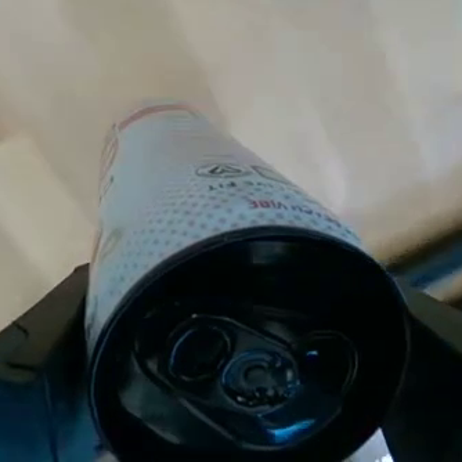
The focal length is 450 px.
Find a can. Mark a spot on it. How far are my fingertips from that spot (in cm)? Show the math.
Where the fingertips would meet: at (229, 290), depth ≈ 10.9 cm
Can: at (246, 329), depth ≈ 7.2 cm
Ahead = object depth − fingertip depth = 7.2 − 10.9 = -3.7 cm
Right of the fingertips ≈ -0.1 cm
Down from the fingertips ≈ 0.0 cm
Distance = √(ahead² + right² + down²) = √((-3.7)² + (-0.1)² + 0.0²) = 3.7 cm
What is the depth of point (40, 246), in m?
0.263
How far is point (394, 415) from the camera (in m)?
0.084
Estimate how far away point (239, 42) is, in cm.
23.5
